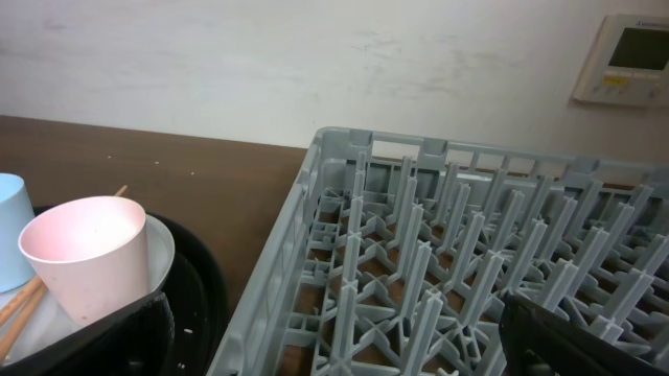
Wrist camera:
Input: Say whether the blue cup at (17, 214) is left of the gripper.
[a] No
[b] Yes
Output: b
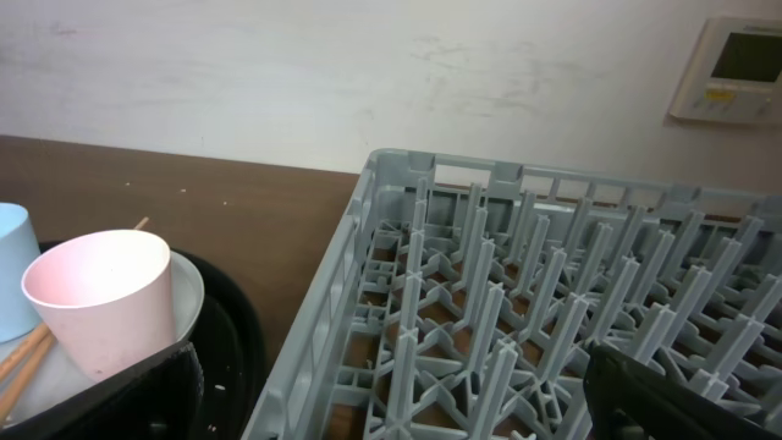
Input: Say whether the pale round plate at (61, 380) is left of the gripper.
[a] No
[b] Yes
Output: b
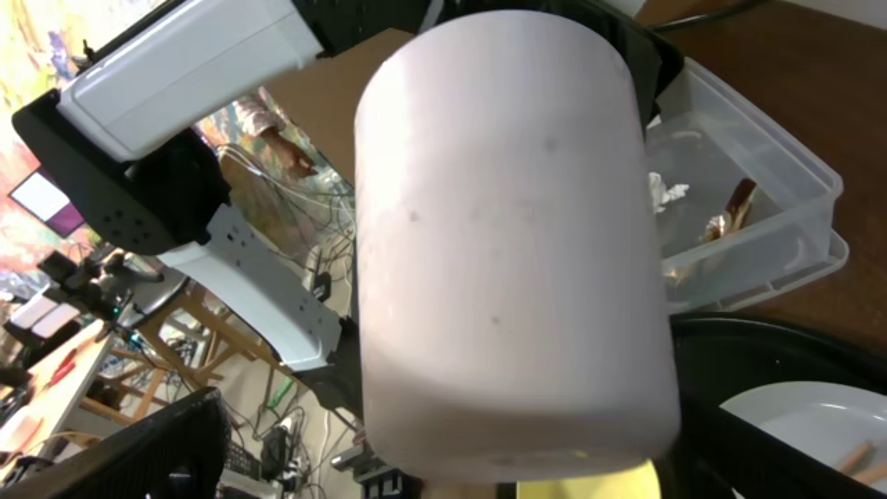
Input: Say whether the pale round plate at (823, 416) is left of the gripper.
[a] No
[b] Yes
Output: a
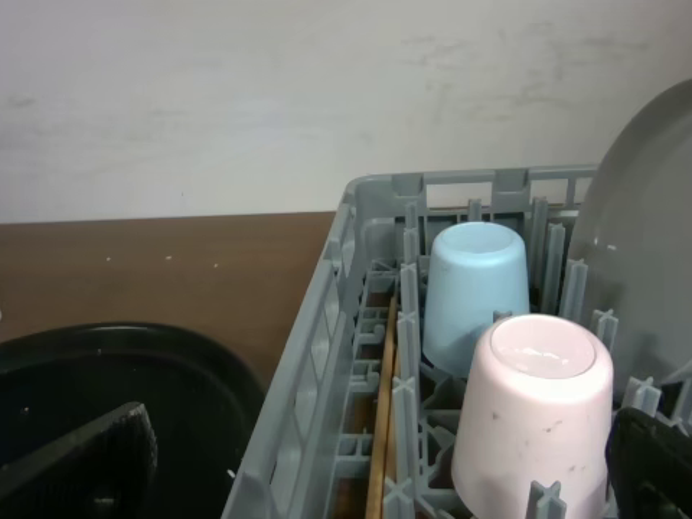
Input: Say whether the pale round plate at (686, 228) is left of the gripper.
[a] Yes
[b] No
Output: b
